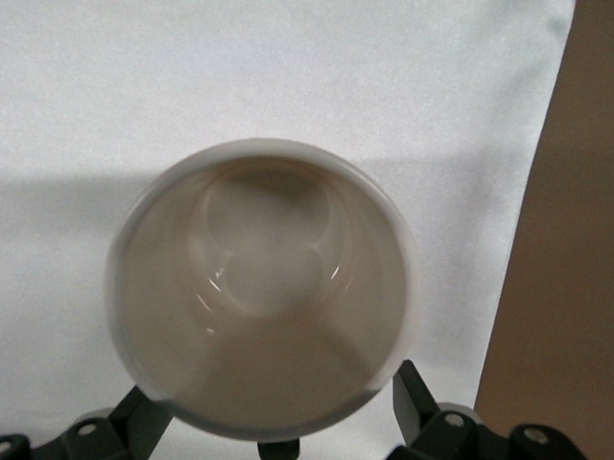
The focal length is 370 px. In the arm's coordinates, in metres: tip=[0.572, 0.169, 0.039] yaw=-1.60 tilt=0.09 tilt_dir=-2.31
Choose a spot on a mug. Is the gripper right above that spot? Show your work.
Mug: pixel (261, 288)
Spot straight below the gripper: (284, 366)
Gap right in the image ≈ -0.010 m
Gap up in the image ≈ 0.028 m
Image right, in the arm's axes = (cos(yaw), sin(yaw)) = (cos(-1.60), sin(-1.60)) = (-0.029, -1.000)
Image up, in the arm's axes = (-sin(yaw), cos(yaw)) = (1.000, -0.029)
Move = gap right * image right + gap up * image up = -0.010 * (-0.029, -1.000) + 0.028 * (1.000, -0.029) = (0.028, 0.009) m
Goal = tip + move = (0.572, 0.169) + (0.028, 0.009) = (0.600, 0.178) m
Length of the move = sqrt(0.028^2 + 0.009^2) = 0.029 m
Lined up (within 0.02 m)? 0.029 >= 0.02, so no
